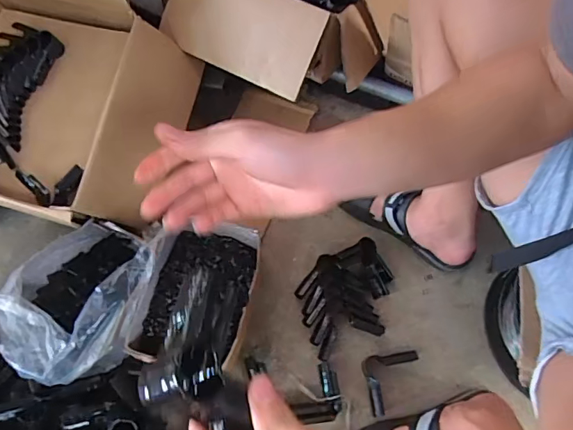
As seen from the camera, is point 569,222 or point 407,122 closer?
point 407,122

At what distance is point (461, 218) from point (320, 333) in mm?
267

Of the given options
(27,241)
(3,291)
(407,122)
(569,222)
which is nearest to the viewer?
(407,122)

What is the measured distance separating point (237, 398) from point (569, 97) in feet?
1.722

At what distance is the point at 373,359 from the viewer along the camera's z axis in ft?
2.164

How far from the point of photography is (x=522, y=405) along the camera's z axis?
25.44 inches

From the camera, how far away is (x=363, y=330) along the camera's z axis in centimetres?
69.2

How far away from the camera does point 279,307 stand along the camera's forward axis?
0.711 metres

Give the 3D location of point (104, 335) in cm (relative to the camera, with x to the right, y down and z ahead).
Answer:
(-23.6, 15.7, 58.0)

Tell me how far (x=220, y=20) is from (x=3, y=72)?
0.355 meters

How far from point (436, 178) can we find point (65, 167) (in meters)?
0.583

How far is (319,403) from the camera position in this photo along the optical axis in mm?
640

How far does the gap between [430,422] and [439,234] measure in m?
0.257

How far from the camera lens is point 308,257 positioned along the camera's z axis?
747 millimetres

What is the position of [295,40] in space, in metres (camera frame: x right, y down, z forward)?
(0.014, -0.260, 0.670)

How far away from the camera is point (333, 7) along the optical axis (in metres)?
0.633

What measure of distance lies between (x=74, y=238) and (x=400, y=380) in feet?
1.768

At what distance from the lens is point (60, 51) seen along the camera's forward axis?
73.0 centimetres

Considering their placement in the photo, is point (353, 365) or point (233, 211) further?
point (353, 365)

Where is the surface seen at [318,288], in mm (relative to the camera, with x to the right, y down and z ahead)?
(51, 115, 705)

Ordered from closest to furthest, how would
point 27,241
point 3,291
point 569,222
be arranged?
point 569,222 → point 3,291 → point 27,241

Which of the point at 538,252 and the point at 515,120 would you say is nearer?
the point at 515,120

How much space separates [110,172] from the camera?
0.673 meters
